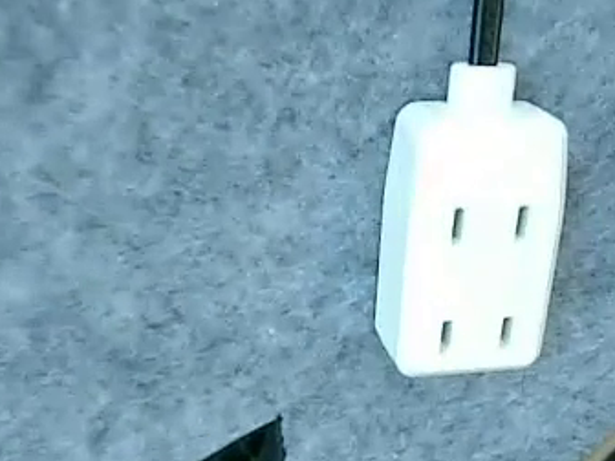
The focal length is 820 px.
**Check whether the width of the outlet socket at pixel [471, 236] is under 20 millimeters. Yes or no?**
No.

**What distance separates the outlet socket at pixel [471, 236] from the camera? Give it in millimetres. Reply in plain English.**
From the viewpoint of this photo, the outlet socket at pixel [471, 236] is 145 millimeters away.

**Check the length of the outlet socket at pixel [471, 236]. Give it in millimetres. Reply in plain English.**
The maximum extent of the outlet socket at pixel [471, 236] is roughly 56 millimeters.

